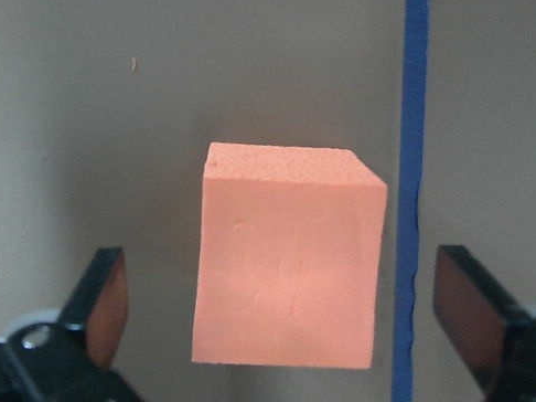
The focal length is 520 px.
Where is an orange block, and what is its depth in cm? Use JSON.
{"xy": [292, 217], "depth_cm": 16.2}
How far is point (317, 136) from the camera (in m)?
0.214
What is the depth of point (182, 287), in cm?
22.4
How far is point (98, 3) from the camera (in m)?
0.206
